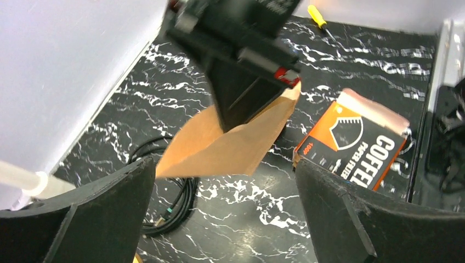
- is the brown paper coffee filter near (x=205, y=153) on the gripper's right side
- No.
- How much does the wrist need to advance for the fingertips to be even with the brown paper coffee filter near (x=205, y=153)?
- 0.041 m or so.
